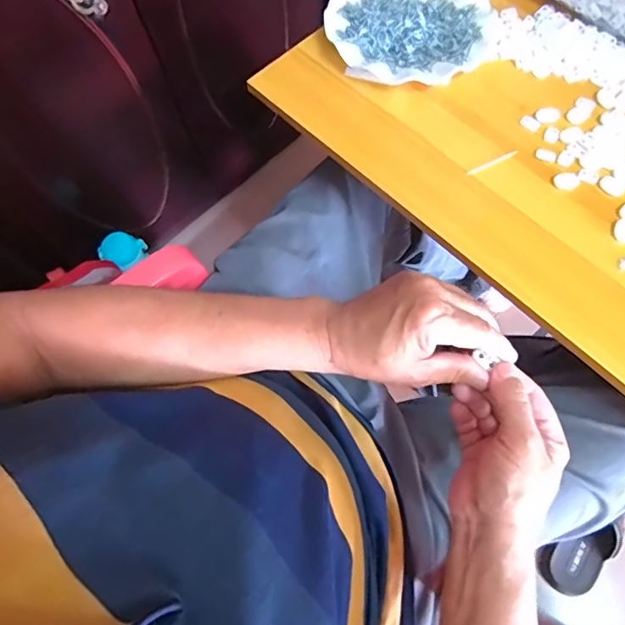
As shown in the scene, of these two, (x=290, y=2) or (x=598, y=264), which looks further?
(x=290, y=2)

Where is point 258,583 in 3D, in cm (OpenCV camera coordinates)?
(-2.8, 14.4, 26.2)

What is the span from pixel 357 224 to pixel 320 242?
0.057 meters

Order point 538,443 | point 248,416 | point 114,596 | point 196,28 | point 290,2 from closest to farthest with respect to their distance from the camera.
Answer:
point 114,596 < point 538,443 < point 248,416 < point 196,28 < point 290,2

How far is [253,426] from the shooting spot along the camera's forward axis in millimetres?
343

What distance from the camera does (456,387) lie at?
1.215 feet

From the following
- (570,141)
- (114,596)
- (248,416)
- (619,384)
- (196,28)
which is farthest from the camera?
(196,28)

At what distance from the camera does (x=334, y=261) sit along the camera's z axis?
0.556 m

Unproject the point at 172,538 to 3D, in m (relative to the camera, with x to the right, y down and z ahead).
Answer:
(-0.071, 0.115, 0.254)

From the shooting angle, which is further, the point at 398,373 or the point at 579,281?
the point at 579,281

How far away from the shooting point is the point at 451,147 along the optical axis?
0.506 m

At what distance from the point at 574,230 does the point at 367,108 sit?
0.250m

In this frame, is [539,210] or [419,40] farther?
[419,40]

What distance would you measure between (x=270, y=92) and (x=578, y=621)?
1089 millimetres

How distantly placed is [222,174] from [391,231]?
47.7 cm

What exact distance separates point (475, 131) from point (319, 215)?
0.191 meters

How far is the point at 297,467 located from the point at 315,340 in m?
0.089

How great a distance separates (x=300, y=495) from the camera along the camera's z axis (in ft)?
1.045

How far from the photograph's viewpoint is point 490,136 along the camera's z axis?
1.654 ft

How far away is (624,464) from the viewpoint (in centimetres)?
42.8

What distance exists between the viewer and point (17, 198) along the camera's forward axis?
2.246 feet

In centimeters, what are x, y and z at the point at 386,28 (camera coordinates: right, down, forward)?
(8.2, -31.5, 54.0)

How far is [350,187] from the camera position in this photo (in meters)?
0.582
